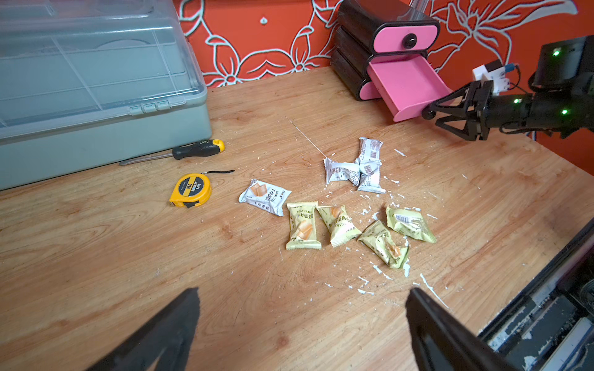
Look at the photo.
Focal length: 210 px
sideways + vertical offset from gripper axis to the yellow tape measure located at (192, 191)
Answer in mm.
left: 183, down: 90

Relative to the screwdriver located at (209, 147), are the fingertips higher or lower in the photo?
lower

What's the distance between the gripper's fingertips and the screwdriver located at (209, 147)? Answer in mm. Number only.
387

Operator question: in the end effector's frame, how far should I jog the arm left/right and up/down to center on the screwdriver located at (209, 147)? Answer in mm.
left: 182, down: 47

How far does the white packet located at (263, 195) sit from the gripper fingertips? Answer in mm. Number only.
281

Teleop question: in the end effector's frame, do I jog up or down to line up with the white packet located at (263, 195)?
down

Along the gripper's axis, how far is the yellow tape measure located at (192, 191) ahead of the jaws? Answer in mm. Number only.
248

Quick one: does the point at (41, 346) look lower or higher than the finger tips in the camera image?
lower

